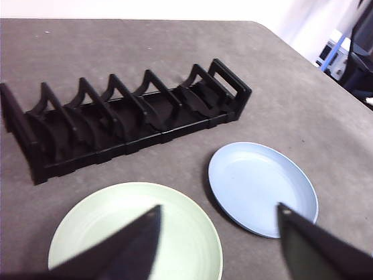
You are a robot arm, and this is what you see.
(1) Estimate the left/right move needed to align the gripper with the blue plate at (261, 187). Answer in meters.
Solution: 0.074 m to the right, roughly.
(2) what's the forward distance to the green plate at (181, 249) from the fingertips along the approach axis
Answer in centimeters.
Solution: 21.8 cm along the approach axis.
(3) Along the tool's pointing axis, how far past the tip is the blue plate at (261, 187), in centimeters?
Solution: About 36.6 cm.
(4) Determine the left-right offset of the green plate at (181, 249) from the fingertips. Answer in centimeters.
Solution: 5.1 cm to the left.
